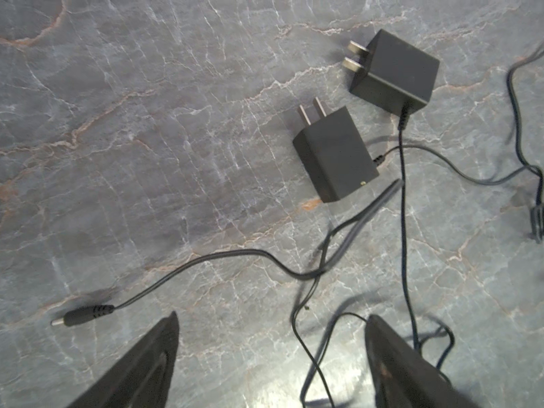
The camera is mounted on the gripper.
camera depth of the small barrel plug at (84, 316): 14 cm.
camera depth of the surface at (139, 261): 15 cm.
camera depth of the surface at (306, 232): 17 cm.
camera depth of the surface at (163, 125): 15 cm.
camera depth of the surface at (519, 267): 20 cm.
camera depth of the surface at (298, 305): 16 cm.
range to the surface at (193, 93): 16 cm.
the surface at (139, 261) ↔ the surface at (86, 31) distance: 15 cm.
